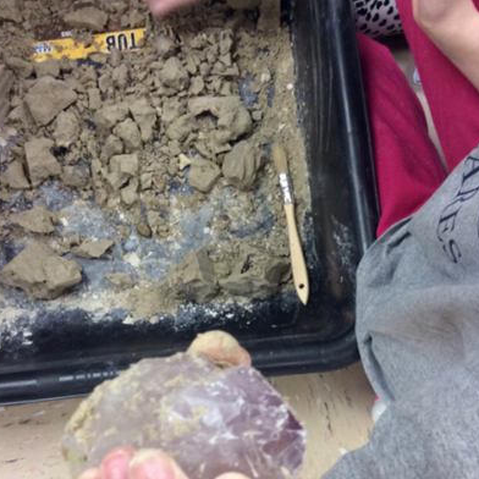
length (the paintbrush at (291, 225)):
13.2cm.
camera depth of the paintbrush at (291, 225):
56.1cm.
